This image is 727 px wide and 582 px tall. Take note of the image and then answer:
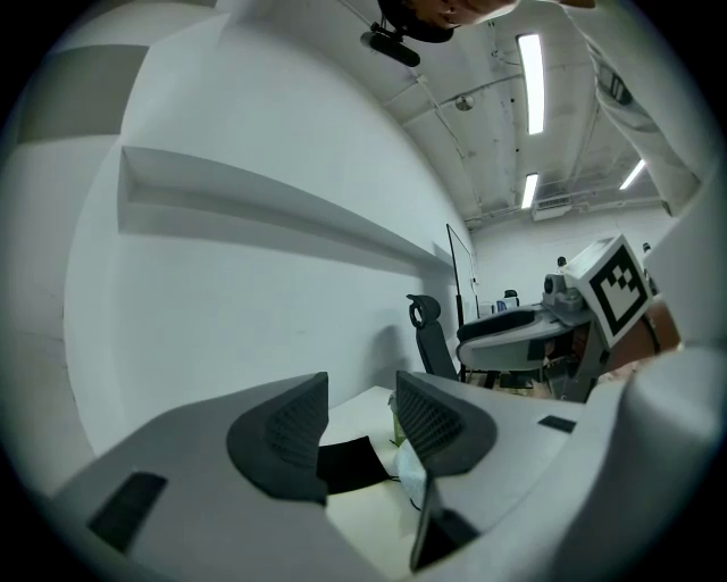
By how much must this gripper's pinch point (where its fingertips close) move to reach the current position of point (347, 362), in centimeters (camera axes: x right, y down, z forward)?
(-7.2, 26.2, 59.1)

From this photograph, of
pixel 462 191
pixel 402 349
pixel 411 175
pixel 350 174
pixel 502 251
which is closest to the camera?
pixel 350 174

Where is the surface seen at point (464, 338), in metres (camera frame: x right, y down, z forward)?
(0.111, 0.054, 0.167)

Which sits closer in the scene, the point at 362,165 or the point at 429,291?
the point at 362,165

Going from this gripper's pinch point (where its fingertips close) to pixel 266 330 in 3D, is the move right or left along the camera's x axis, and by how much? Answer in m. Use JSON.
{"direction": "left", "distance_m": 0.304}

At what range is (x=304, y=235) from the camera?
2.071 feet

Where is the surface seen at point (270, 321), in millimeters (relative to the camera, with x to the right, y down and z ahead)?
(-287, 102, 498)

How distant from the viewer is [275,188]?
429mm

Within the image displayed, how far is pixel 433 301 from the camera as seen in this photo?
3.006ft

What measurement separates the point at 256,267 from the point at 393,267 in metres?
0.810

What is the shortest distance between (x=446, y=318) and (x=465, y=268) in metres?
0.620

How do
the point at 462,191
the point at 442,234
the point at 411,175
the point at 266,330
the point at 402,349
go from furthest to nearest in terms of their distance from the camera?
the point at 462,191 → the point at 442,234 → the point at 411,175 → the point at 402,349 → the point at 266,330

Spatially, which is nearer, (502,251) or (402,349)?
(402,349)

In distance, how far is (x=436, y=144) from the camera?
176.6 cm

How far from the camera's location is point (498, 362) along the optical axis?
0.420ft

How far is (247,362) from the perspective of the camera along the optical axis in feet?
1.380

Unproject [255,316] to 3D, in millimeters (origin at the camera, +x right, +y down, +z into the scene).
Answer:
(-322, 84, 464)

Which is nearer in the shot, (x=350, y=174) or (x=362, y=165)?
(x=350, y=174)

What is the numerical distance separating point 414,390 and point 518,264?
4943 mm

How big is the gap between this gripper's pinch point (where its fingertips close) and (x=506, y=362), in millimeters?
125

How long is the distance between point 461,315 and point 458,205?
3087 mm

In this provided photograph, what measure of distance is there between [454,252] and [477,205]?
9.639 feet

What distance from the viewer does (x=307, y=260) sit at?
24.73 inches

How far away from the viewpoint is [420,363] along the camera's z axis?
48.05 inches

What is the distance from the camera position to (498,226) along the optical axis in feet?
11.821

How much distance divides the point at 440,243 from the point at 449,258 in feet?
0.924

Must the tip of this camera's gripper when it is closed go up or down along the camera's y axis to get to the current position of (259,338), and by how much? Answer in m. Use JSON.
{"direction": "down", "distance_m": 0.097}
